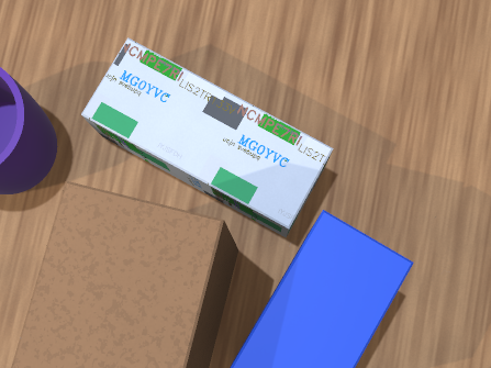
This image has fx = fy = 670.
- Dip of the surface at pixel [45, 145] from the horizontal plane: 86°
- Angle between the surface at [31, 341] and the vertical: 90°
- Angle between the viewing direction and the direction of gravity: 10°
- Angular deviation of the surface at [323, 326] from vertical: 90°
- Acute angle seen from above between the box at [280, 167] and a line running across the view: 29°
